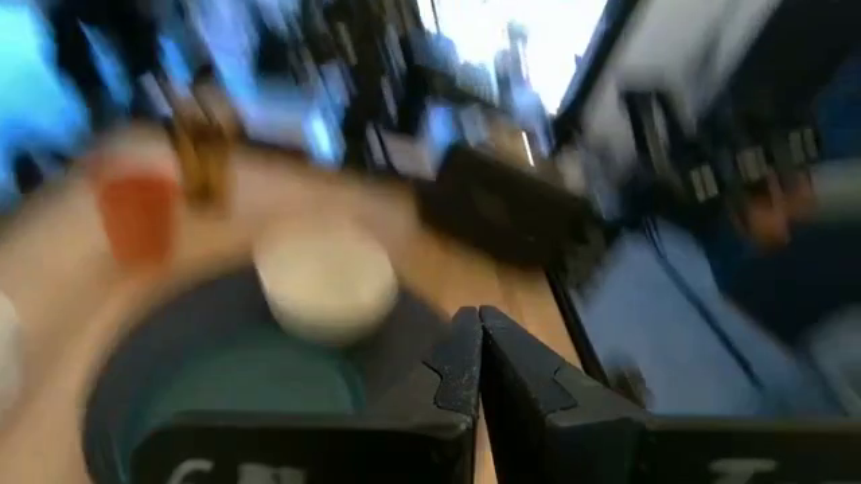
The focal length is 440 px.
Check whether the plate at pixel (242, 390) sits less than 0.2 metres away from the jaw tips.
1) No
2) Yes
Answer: 1
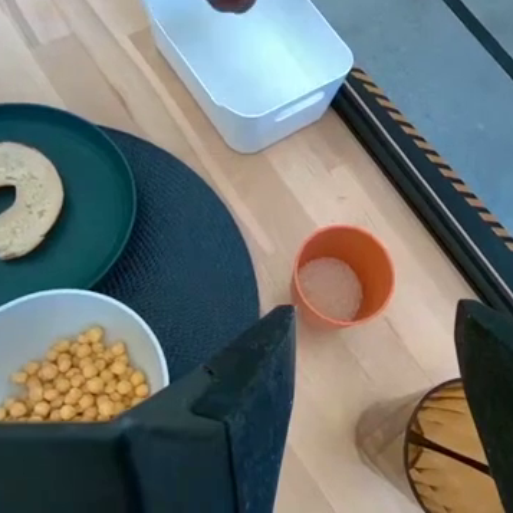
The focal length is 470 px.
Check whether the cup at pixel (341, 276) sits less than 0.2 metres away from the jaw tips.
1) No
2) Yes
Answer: 1
